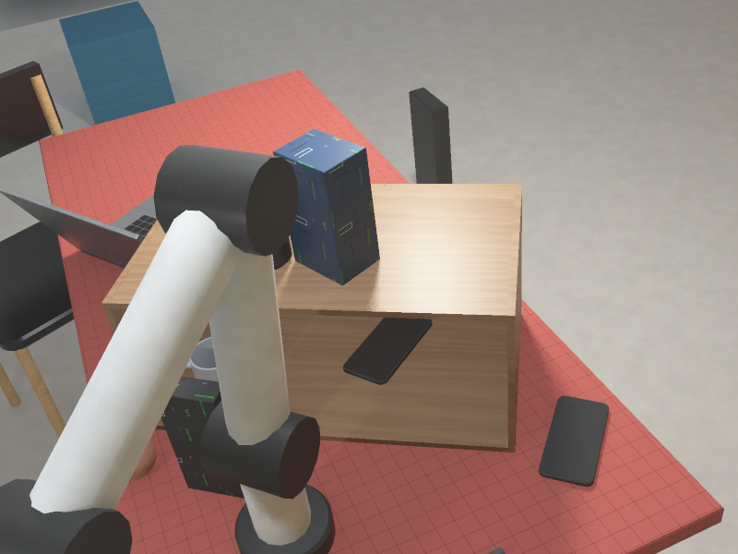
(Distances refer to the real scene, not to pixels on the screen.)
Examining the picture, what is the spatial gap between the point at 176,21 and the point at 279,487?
4243 millimetres

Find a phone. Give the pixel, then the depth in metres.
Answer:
[386, 348], 1.233 metres

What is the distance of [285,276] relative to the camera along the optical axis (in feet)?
3.396

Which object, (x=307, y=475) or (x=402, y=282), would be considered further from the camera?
(x=402, y=282)

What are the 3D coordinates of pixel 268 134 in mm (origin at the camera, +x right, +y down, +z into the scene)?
(-232, -330, 1879)

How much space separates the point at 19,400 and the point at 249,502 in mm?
1565

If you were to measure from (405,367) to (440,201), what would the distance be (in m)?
0.255

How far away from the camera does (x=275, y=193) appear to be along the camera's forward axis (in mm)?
737

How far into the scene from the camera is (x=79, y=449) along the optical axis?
67.3 centimetres

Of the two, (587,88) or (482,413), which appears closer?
(482,413)

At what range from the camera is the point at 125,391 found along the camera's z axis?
2.245ft

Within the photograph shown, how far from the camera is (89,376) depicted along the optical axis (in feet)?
4.211

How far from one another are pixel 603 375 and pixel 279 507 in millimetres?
1372

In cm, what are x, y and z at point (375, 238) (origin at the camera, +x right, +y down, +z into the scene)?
(0.9, -4.8, 101.9)

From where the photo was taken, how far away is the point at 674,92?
3.277 metres

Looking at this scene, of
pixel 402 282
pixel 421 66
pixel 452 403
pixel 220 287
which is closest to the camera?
pixel 220 287

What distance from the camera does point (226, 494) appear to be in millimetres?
1066

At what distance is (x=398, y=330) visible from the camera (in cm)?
126.4
